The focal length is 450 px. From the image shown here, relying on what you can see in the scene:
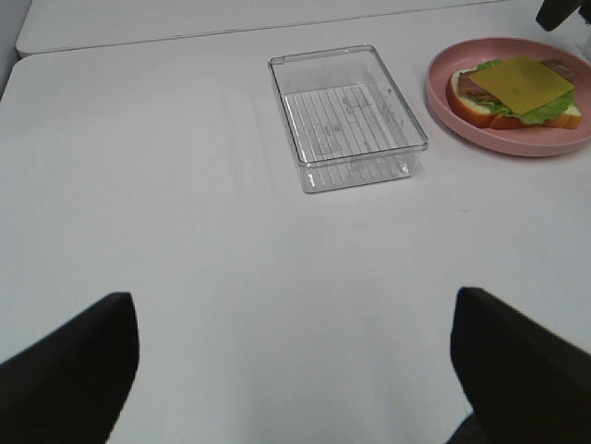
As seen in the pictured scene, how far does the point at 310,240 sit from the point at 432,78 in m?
0.284

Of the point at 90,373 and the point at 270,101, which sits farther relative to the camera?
the point at 270,101

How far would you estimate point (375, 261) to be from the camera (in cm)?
42.0

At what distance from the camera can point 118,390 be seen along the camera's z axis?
0.108 m

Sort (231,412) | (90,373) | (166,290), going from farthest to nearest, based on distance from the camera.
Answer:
(166,290) > (231,412) > (90,373)

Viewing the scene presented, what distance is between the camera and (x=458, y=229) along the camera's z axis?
0.443 metres

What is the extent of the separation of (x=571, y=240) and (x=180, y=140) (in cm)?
42.0

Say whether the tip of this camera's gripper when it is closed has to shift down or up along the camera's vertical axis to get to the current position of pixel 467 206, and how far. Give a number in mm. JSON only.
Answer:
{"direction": "up", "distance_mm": 27}

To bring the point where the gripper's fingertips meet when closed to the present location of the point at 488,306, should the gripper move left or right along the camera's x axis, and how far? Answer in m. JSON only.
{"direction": "right", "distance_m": 0.044}

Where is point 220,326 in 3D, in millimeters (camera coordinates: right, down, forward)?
(-61, 103, 380)

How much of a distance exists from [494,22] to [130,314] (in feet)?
2.407

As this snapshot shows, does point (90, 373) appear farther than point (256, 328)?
No

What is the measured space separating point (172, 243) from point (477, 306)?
367mm

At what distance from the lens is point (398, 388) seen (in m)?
0.346

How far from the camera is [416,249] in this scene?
16.86 inches

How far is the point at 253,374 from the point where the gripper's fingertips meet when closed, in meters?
0.256

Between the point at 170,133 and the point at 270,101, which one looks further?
the point at 270,101

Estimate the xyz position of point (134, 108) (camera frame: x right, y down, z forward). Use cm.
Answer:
(-19.9, -11.6, 57.2)

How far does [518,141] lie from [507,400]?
0.480m

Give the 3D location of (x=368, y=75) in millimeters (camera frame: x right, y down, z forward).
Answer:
(95, -159, 577)

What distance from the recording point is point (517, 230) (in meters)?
0.441

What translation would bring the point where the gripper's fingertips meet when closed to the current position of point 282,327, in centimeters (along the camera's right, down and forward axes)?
(-1.0, 7.3, 25.8)

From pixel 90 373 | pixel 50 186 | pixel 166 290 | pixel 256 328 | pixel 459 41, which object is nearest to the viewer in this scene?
pixel 90 373

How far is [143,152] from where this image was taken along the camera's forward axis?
52.0 centimetres

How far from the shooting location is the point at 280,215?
458 millimetres

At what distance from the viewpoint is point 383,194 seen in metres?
0.474
